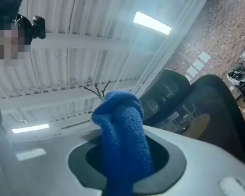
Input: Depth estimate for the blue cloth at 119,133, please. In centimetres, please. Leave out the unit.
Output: 8.2
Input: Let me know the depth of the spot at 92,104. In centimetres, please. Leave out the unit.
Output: 396.6
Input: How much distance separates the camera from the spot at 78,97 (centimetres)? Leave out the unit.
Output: 262.3
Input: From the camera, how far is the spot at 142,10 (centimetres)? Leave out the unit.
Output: 147.8
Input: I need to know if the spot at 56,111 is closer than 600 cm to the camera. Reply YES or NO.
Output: YES.
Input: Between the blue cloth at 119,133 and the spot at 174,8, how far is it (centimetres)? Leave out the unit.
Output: 316.1
